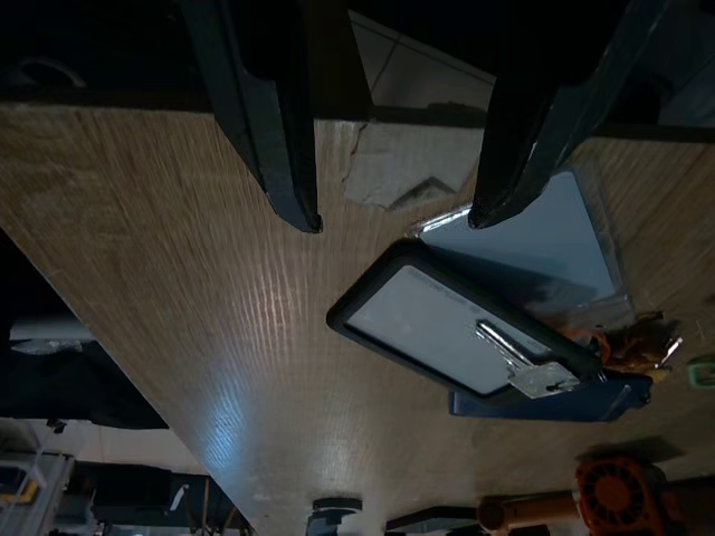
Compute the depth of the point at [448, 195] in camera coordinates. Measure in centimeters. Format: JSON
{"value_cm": 15.4}

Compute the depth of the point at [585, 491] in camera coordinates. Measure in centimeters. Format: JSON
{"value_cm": 43.3}

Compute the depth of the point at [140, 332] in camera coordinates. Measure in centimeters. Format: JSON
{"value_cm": 23.5}

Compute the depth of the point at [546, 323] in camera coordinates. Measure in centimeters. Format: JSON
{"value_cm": 22.2}

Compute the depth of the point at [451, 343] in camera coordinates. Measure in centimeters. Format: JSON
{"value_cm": 21.2}

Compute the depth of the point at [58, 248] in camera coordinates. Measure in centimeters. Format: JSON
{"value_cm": 17.5}

